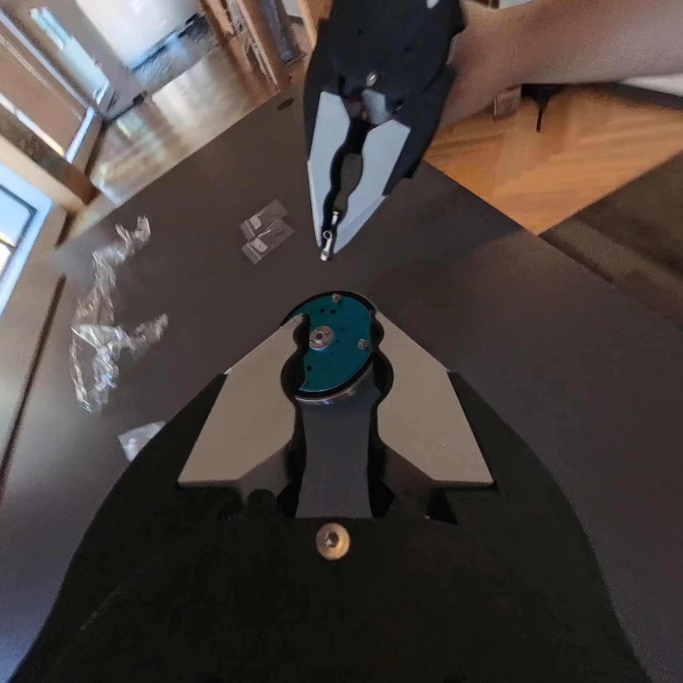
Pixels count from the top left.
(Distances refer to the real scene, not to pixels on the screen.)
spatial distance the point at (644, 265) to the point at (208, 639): 1.88 m
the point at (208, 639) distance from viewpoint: 0.04 m
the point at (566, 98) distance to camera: 1.98 m
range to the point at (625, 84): 1.76 m
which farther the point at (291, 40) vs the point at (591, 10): the point at (291, 40)
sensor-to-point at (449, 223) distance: 0.26 m
